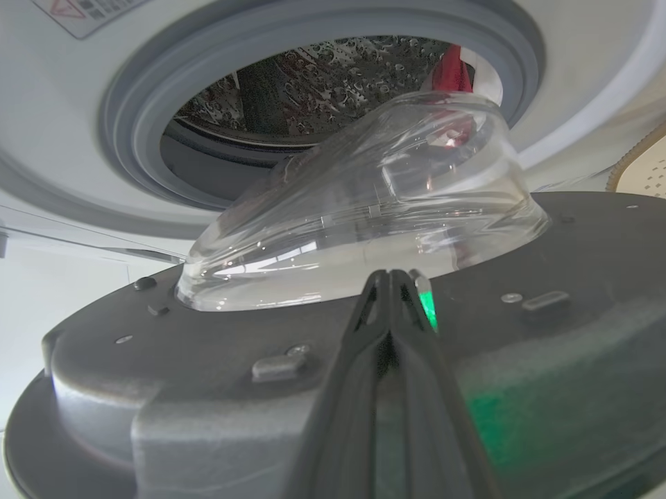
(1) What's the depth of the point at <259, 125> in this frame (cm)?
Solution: 39.5
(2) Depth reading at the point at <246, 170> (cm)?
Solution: 35.0
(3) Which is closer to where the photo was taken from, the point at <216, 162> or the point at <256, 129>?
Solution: point at <216, 162>
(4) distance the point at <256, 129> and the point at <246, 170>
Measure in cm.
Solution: 6.8
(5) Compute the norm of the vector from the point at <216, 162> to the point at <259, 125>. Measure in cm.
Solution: 9.8
